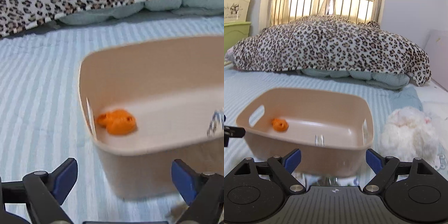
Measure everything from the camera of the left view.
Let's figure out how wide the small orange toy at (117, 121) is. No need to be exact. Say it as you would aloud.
Two inches.
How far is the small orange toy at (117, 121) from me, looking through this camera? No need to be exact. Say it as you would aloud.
Thirteen inches.
